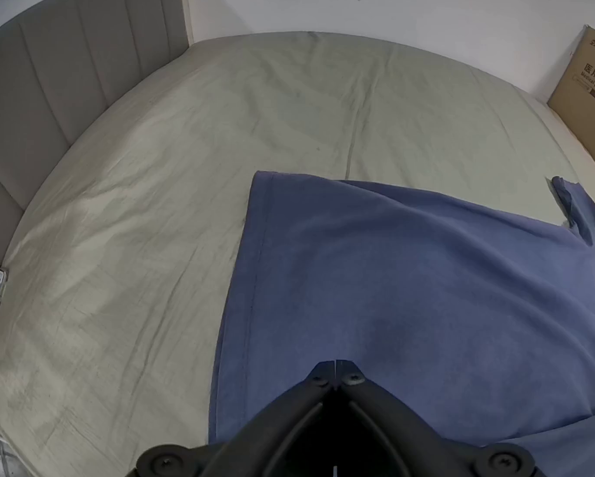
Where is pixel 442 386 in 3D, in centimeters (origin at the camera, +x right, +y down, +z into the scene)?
(9.9, 10.3, 13.1)

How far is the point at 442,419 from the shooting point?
119mm

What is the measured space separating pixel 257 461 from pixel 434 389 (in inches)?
5.69

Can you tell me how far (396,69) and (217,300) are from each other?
1.937 feet

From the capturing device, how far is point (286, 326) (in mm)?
161

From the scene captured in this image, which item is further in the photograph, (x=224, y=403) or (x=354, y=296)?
(x=354, y=296)

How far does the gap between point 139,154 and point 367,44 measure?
69.7 centimetres

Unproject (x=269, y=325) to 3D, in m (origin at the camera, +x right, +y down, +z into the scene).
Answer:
(-0.020, 0.058, 0.161)

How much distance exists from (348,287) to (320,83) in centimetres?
36.6

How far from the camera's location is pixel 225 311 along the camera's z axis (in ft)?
0.561

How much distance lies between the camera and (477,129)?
0.323 metres

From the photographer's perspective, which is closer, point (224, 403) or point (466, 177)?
point (224, 403)

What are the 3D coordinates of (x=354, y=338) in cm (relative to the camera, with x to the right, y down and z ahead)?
(3.8, 6.7, 15.5)

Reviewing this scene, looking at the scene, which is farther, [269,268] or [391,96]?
[391,96]

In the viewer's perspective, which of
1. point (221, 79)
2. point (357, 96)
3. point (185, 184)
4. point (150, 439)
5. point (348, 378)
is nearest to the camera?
point (348, 378)

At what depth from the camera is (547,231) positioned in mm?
198

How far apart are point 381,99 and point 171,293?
0.394 metres

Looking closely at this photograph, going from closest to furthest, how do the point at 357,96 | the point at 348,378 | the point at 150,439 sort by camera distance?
the point at 348,378, the point at 150,439, the point at 357,96

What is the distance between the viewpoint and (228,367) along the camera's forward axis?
0.486 feet

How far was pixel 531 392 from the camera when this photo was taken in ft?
0.366

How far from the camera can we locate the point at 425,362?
14.1cm

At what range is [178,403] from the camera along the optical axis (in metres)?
0.135

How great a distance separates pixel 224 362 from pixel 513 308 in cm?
23.9
